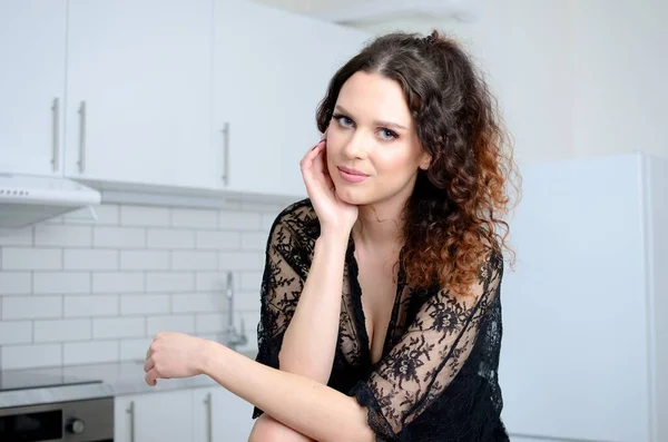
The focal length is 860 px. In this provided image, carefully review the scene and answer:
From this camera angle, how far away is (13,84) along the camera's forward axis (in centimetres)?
286

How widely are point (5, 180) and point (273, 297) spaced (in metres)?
1.30

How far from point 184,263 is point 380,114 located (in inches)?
85.3

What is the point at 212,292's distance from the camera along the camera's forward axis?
3.69 meters

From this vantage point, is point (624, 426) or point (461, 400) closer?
point (461, 400)

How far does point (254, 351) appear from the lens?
3443 millimetres

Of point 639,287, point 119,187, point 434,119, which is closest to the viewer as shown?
point 434,119

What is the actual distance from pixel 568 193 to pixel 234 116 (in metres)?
1.33

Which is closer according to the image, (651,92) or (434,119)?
(434,119)

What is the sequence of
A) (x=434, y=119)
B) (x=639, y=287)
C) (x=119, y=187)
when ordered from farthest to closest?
(x=119, y=187), (x=639, y=287), (x=434, y=119)

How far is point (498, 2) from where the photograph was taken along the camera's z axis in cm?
367

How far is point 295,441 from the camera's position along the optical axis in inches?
61.1

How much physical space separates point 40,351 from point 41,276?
10.9 inches

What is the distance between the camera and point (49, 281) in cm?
322

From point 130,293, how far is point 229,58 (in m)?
1.02

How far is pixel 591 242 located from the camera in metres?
2.79

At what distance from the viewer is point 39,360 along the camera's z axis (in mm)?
3188

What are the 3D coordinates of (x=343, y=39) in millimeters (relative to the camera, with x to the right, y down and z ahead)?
(42, -801, 3793)

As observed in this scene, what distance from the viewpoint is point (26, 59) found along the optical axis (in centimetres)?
289

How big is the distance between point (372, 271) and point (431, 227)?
19cm

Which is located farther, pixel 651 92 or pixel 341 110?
pixel 651 92

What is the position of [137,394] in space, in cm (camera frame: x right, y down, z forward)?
(-65, 57, 284)

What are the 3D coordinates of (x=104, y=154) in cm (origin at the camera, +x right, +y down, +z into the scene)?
(-81, -24, 303)
